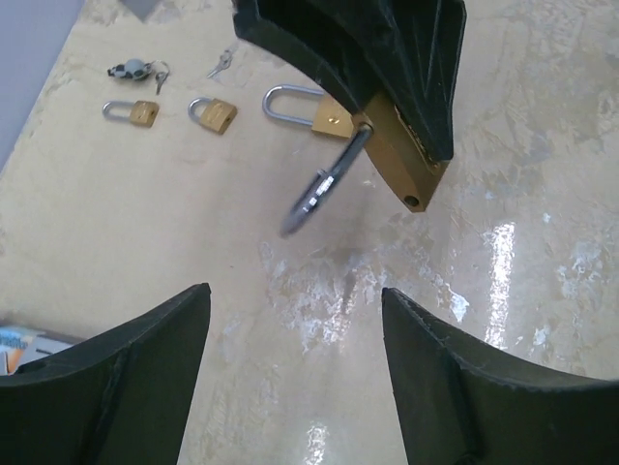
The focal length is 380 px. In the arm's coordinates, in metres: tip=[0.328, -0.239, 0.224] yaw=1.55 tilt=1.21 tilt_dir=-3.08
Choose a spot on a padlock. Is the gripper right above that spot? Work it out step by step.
Padlock: at (406, 160)
Where the gripper would land: (354, 341)
Gap right in the picture: about 0.049 m
Gap up in the picture: about 0.074 m
Picture right, in the arm's axes = (cos(yaw), sin(yaw)) = (cos(1.55), sin(1.55)) = (0.021, 1.000)
Picture up, in the arm's axes = (-sin(yaw), cos(yaw)) = (-1.000, 0.021)
Move = gap right * picture right + gap up * picture up = 0.049 * (0.021, 1.000) + 0.074 * (-1.000, 0.021) = (-0.073, 0.051) m
Goal = tip + move = (0.328, -0.239) + (-0.073, 0.051) = (0.255, -0.188) m
Length of the move = sqrt((-0.073)^2 + 0.051^2) = 0.089 m
Lined up (within 0.02 m)? 0.089 >= 0.02, so no
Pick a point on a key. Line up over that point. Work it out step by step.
Key: at (224, 62)
Where the gripper would land: (354, 341)
Gap right in the picture: about -0.147 m
Gap up in the picture: about 0.338 m
Picture right, in the arm's axes = (cos(yaw), sin(yaw)) = (cos(1.55), sin(1.55)) = (0.021, 1.000)
Picture up, in the arm's axes = (-sin(yaw), cos(yaw)) = (-1.000, 0.021)
Move = gap right * picture right + gap up * picture up = -0.147 * (0.021, 1.000) + 0.338 * (-1.000, 0.021) = (-0.341, -0.140) m
Goal = tip + move = (0.328, -0.239) + (-0.341, -0.140) = (-0.013, -0.379) m
Length of the move = sqrt((-0.341)^2 + (-0.140)^2) = 0.369 m
Lined up already (within 0.02 m)? 0.369 >= 0.02, so no
